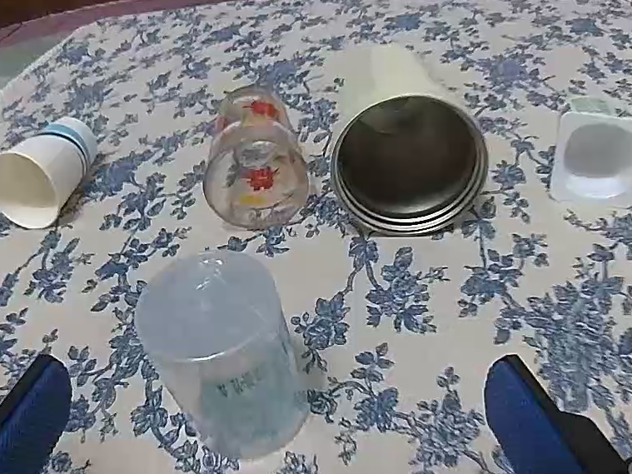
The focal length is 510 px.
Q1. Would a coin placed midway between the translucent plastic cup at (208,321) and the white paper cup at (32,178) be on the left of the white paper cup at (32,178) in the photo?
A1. no

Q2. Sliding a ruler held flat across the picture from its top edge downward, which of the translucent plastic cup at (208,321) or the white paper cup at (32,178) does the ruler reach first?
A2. the white paper cup

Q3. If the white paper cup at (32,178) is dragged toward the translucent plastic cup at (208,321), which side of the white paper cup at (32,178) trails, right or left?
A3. left

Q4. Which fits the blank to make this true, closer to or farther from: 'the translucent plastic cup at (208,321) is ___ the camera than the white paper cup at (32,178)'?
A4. closer to

